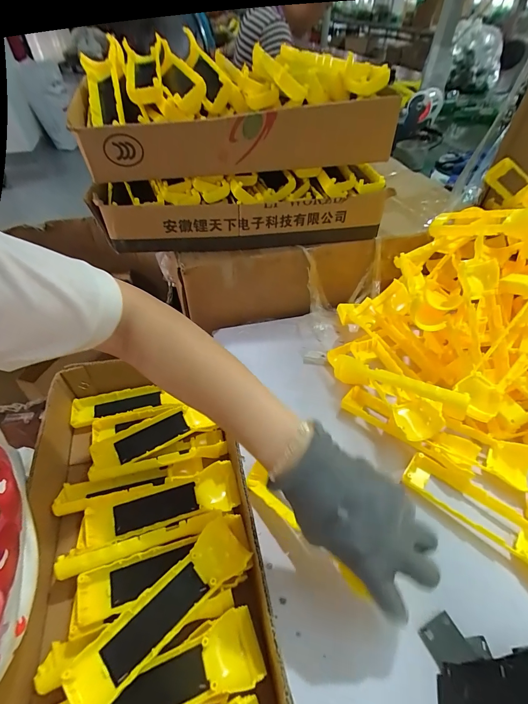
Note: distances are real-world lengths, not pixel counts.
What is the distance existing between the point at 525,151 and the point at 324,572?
33.43 inches

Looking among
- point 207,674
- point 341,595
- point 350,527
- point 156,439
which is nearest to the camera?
point 350,527

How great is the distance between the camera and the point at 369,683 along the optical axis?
0.269m

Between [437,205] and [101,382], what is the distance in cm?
70.4

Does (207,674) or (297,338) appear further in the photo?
(297,338)

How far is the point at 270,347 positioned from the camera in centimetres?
53.3

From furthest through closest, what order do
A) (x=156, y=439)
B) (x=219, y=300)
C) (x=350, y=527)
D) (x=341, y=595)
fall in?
(x=219, y=300)
(x=156, y=439)
(x=341, y=595)
(x=350, y=527)

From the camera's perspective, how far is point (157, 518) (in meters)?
0.367

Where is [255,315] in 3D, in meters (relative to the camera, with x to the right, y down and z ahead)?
(-0.014, -0.062, 0.565)

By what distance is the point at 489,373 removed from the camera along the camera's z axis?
429mm

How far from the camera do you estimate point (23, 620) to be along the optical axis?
246mm

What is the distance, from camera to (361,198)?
0.504 meters

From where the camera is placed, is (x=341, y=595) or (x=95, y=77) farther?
(x=95, y=77)

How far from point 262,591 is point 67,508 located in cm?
22.8

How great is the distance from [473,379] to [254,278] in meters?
0.332

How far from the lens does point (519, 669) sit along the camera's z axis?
10.27 inches

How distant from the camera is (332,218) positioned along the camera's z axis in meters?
0.506

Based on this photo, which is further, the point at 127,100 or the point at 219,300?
the point at 219,300

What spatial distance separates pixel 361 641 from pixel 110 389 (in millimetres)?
420

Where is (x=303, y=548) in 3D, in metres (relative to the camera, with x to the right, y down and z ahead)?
(0.040, 0.201, 0.335)

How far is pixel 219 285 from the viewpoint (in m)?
0.517

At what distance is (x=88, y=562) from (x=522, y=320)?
22.35 inches

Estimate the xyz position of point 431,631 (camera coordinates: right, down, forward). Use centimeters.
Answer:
(14.7, 24.5, 28.7)
